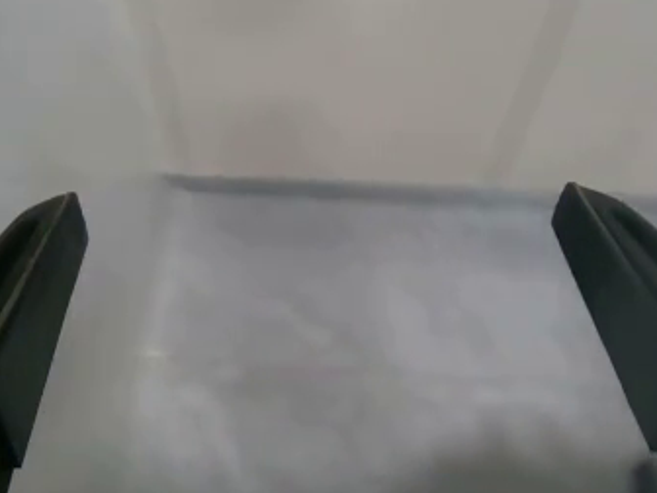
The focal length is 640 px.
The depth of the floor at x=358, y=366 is 82.6 centimetres.
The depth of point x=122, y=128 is 66.8 centimetres.
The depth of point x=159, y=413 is 77.9 centimetres.
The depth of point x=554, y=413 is 81.3 centimetres.
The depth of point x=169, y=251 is 87.6 centimetres.
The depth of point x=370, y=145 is 77.0 centimetres.
